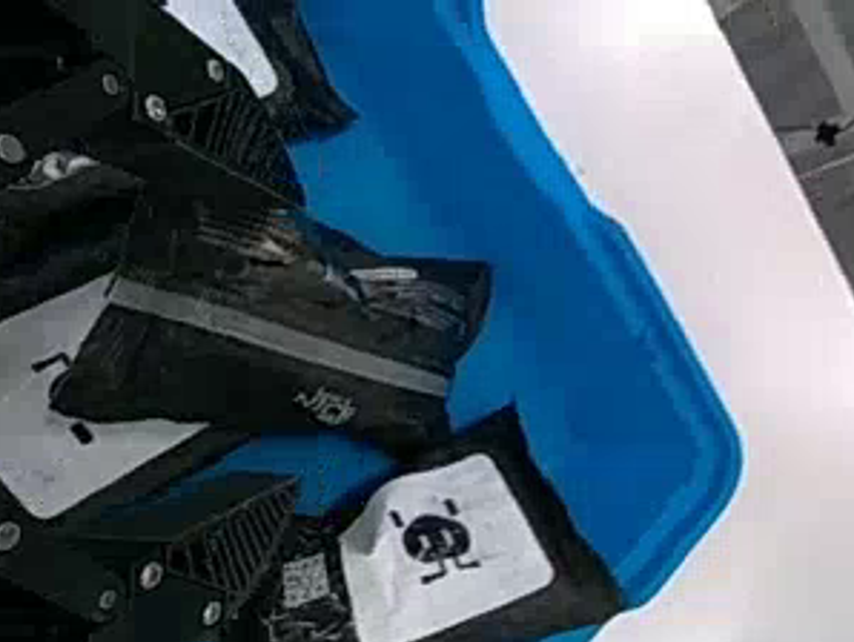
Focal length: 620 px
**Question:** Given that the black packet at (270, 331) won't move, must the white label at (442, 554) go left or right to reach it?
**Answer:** Left.

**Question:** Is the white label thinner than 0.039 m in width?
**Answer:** No.

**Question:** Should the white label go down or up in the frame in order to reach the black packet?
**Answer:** Up.

